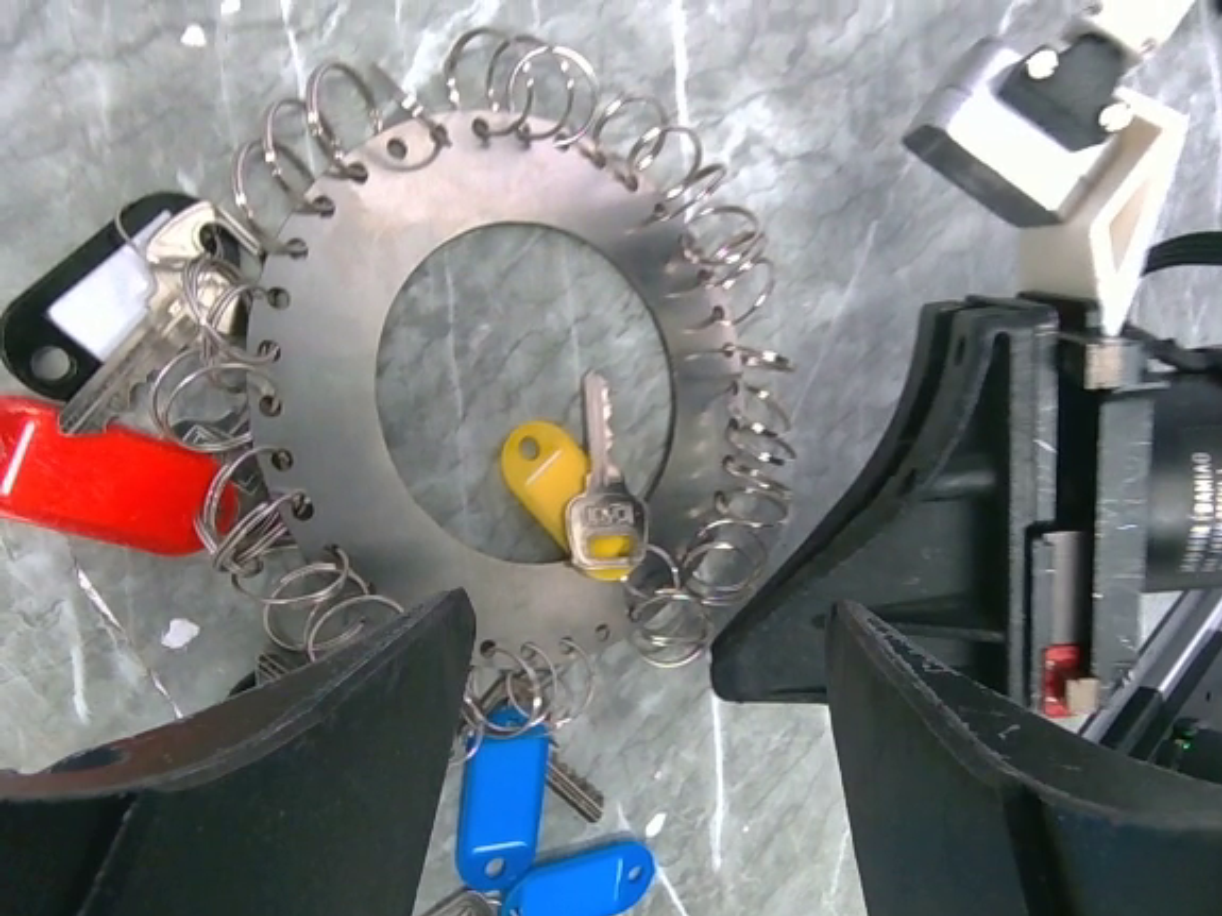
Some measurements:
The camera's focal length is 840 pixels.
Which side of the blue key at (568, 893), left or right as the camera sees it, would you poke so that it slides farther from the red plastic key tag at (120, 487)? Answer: left
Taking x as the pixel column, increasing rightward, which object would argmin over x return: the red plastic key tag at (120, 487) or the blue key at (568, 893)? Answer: the red plastic key tag
